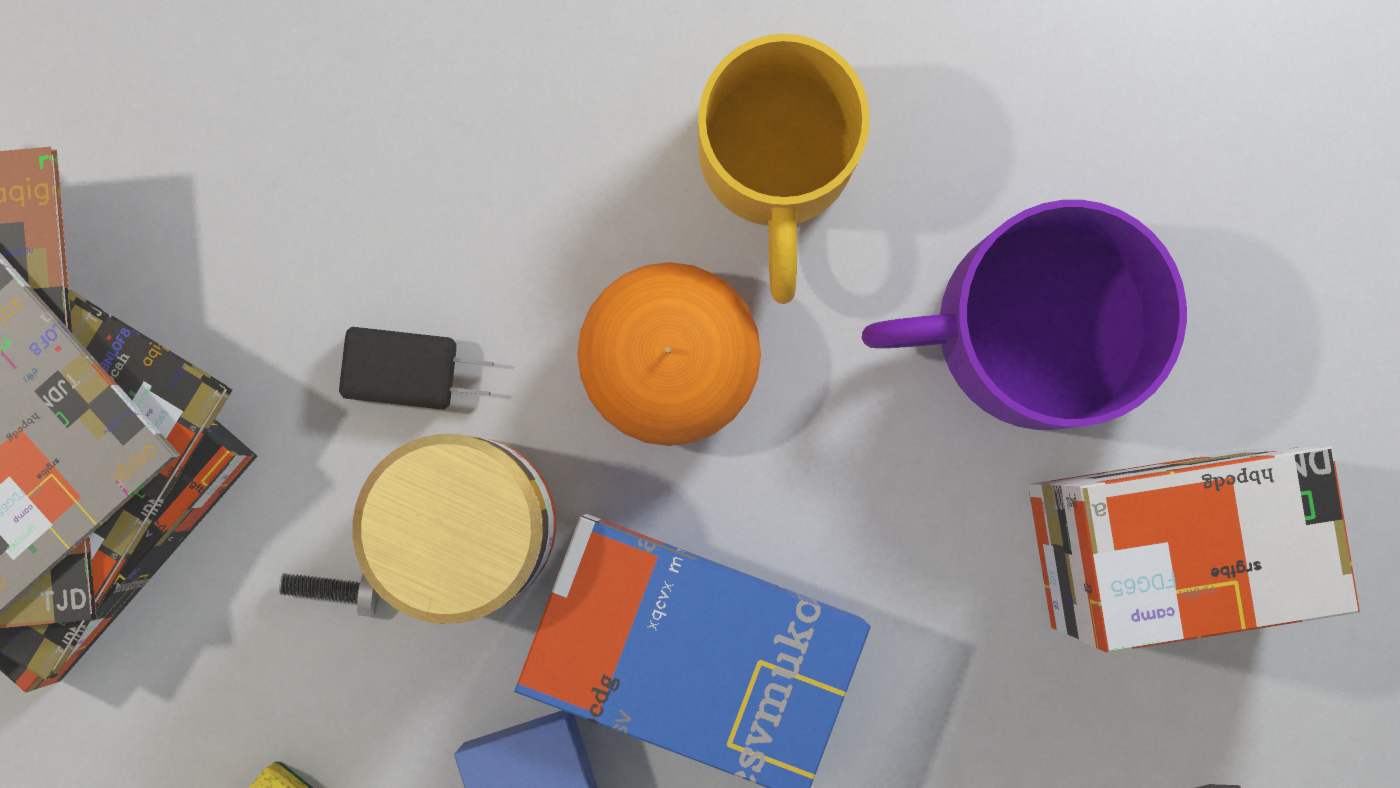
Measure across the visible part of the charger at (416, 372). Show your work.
Actual size ~ 3.0 cm
Opposite edges: (413, 405), (421, 334)
Size in pixels = sqrt((421 - 413)**2 + (405 - 334)**2) = 71 px
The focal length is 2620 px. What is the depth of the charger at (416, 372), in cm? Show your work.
Depth = focal length * actual size / size in pixels = 2620 * 3.0 / 71 = 110.7 cm
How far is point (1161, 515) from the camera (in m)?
0.97
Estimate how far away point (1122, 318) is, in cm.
112.4
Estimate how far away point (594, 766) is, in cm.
112.2
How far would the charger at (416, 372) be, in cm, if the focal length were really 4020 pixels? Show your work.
Depth = focal length * actual size / size in pixels = 4020 * 3.0 / 71 = 169.9 cm
